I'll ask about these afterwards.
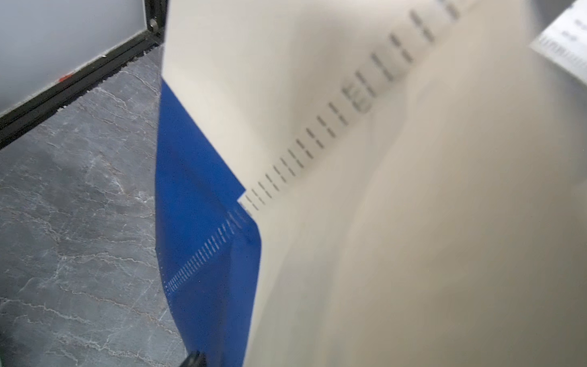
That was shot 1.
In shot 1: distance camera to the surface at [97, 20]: 0.351 m.
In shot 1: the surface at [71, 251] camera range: 0.224 m.
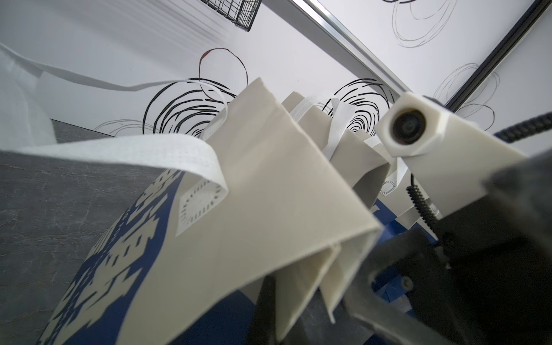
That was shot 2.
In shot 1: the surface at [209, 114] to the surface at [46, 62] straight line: 0.378 m.
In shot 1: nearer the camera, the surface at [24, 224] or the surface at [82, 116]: The surface at [24, 224].
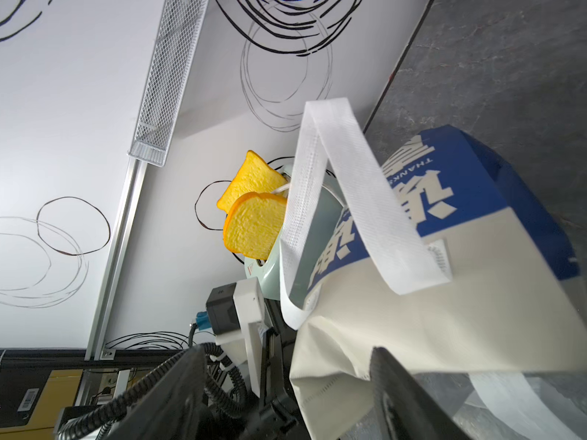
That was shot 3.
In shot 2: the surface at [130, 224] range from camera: 0.161 m.
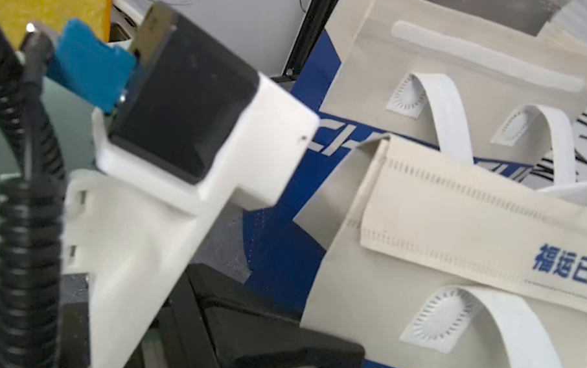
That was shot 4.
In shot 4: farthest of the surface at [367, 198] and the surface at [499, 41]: The surface at [499, 41].
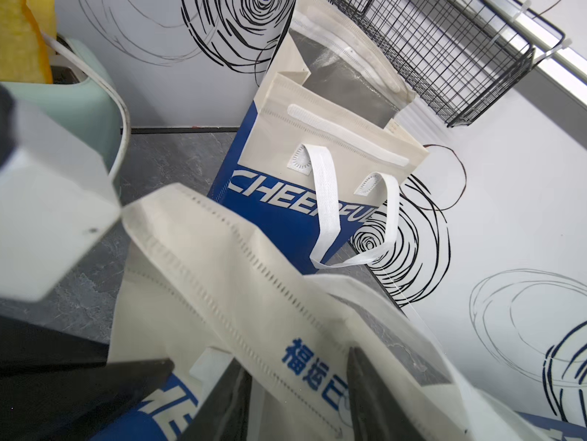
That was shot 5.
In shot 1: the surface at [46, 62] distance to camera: 0.317 m.
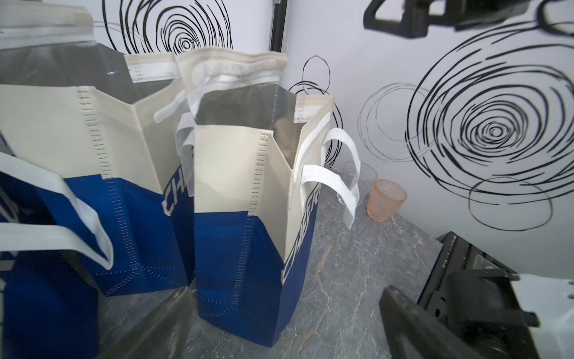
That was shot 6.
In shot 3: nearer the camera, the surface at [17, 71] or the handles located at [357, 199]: The handles located at [357, 199].
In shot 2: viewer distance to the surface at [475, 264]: 0.098 m.
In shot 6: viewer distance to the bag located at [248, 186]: 0.169 m.
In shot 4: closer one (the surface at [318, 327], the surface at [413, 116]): The surface at [318, 327].
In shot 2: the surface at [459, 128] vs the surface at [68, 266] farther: The surface at [68, 266].
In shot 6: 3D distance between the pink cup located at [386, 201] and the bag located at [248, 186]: 0.388 m.
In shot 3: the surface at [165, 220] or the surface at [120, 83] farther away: The surface at [165, 220].
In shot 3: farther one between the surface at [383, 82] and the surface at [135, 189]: The surface at [383, 82].
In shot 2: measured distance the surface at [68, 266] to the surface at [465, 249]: 0.364 m.
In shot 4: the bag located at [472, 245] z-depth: 0.163 m.
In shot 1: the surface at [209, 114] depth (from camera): 0.072 m.
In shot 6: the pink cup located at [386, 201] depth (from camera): 0.454 m.
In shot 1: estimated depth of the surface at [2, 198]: 0.224 m.
